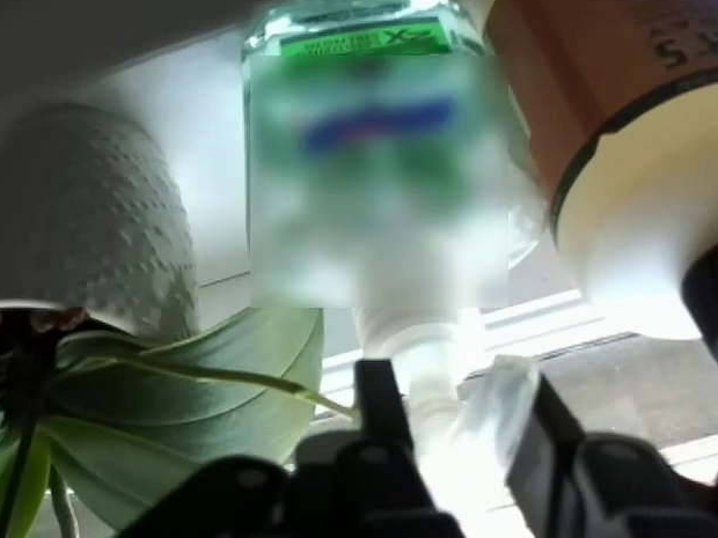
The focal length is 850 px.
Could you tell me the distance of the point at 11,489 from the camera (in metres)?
0.188

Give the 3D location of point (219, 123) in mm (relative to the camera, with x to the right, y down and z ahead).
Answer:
(-48, -50, 292)

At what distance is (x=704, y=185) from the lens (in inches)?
7.15

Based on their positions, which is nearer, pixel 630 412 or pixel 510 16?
pixel 510 16

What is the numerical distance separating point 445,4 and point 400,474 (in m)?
0.166

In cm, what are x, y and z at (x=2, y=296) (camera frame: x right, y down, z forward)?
(-8.5, 0.7, 19.7)

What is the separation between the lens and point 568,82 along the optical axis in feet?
0.692

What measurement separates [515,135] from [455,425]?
0.279ft

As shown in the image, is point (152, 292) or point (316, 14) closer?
point (152, 292)

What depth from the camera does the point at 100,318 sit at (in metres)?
0.203

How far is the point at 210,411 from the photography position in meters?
0.211

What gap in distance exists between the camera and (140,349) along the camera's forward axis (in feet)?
0.678

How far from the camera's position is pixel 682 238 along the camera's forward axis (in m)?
0.185

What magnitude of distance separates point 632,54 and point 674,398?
0.171m

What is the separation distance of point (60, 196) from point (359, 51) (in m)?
0.090

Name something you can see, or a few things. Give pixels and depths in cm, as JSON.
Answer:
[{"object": "bottle", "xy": [379, 142], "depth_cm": 20.5}]

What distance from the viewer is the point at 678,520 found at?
0.104 meters
